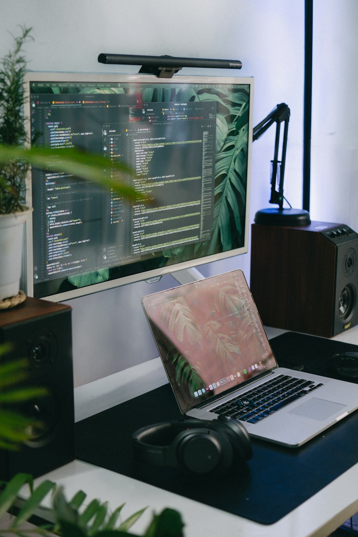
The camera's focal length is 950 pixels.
Question: The headphone ear cup seen at <204, 451> or the laptop keyboard: which one is nearer the camera?
Answer: The headphone ear cup

Question: farther from camera: the monitor than the headphone seen at <193, 444>? True or false?
Answer: True

Question: Could you work out the distance between the headphone seen at <193, 444> and the laptop keyboard seen at <266, 398>?
Answer: 33 centimeters

Question: How far is the point at <187, 190> from me, looking through this camera?
Answer: 197 centimeters

Question: Can you tell how far the point at <237, 226> is from the camera?
Answer: 214 centimeters

Question: What is the distance between the camera and the point at <88, 103>?
Answer: 170 centimeters

Question: Give me the range from the camera to the point at <180, 172>.
Answer: 194 centimeters

